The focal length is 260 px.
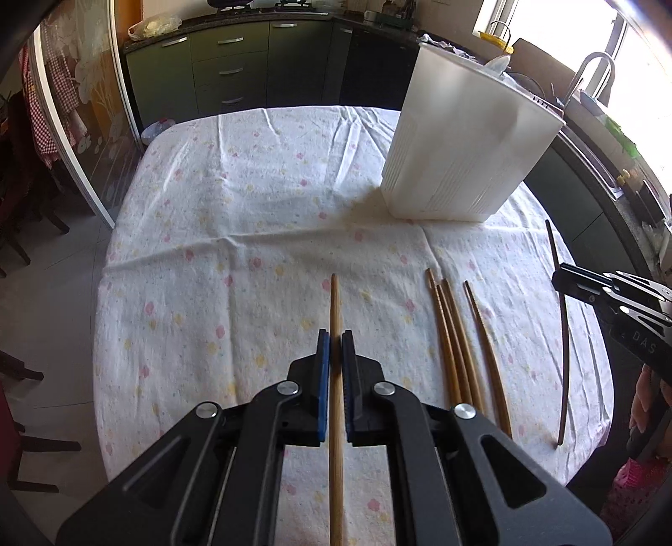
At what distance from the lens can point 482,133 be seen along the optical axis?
14.9 centimetres

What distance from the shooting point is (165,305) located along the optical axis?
0.553ft

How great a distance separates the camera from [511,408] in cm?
16.4

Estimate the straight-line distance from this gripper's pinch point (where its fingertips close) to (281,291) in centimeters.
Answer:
7.4

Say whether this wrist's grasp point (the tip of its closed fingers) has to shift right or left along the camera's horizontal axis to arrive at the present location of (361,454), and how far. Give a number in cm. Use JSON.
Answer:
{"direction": "right", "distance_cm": 1.9}

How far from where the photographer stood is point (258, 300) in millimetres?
183

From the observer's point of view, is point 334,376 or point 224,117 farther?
point 224,117

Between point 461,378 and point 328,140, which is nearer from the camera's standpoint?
point 461,378

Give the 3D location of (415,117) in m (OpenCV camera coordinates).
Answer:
(0.061, -0.118, 0.161)

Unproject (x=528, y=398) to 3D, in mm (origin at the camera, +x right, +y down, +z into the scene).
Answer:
(180, 115, 169)

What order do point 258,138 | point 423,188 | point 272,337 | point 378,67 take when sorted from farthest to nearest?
point 378,67, point 258,138, point 423,188, point 272,337

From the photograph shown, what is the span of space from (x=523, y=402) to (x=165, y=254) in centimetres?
34.4

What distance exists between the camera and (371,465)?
0.14 metres

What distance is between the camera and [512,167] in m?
0.18

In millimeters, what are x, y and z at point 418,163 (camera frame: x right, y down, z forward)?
(66, -87, 181)

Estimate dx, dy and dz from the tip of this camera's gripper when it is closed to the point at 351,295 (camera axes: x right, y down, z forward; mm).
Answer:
(13, -19, 66)

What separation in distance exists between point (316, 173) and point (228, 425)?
9.70 inches

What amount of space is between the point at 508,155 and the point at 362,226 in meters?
0.15

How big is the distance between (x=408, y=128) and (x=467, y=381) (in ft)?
0.67

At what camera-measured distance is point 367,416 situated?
7.4 centimetres

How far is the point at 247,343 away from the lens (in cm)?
16.7

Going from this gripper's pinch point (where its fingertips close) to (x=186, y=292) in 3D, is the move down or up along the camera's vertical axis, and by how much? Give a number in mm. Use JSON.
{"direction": "up", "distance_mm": 21}

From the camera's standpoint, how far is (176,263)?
186mm

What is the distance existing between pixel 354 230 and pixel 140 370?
211 millimetres

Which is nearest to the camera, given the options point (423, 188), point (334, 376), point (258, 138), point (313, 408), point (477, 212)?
point (313, 408)

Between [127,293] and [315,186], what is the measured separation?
0.669 ft

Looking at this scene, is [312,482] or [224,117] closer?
[312,482]
